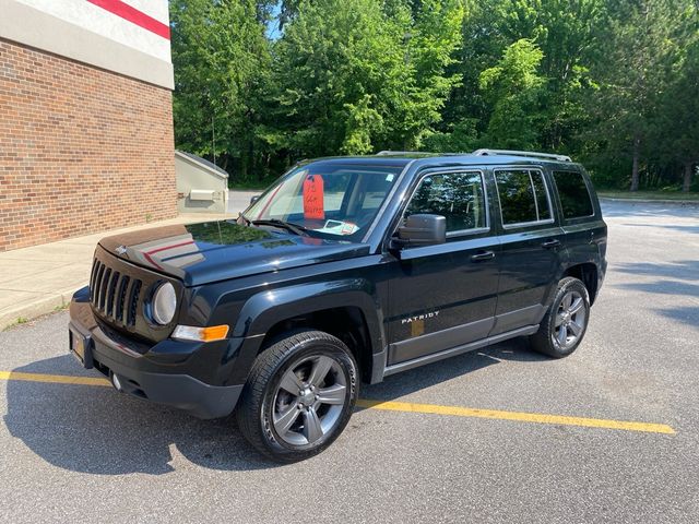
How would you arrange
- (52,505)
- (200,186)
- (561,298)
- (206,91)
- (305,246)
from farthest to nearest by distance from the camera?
(206,91) > (200,186) > (561,298) > (305,246) > (52,505)

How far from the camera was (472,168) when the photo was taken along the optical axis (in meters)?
4.10

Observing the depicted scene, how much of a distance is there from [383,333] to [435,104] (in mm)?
32634

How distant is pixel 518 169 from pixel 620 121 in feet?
93.9

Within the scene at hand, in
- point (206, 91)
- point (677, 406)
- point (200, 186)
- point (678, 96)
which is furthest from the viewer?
point (206, 91)

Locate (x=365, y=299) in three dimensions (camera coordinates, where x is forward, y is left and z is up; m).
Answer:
(3.30, -0.10, -0.23)

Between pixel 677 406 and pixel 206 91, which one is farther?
pixel 206 91

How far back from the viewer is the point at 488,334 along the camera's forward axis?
4.22 m

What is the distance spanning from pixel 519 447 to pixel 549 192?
7.50 feet

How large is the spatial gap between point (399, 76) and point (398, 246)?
1228 inches

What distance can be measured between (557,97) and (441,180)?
118ft

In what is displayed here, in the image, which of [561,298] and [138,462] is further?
[561,298]

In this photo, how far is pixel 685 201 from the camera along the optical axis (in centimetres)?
2511

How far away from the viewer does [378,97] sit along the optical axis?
33.3 meters

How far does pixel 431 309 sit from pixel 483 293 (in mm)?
541

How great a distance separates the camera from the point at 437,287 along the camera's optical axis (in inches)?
146

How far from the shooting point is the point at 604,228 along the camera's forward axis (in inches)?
207

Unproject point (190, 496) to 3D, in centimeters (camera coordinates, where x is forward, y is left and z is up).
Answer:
(281, 82, -121)

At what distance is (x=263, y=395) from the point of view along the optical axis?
2.97 metres

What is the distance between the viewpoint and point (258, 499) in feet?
9.17

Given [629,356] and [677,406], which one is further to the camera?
[629,356]

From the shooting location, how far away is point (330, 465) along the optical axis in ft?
10.3

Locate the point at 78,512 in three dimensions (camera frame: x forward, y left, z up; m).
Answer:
(2.65, 1.32, -1.22)
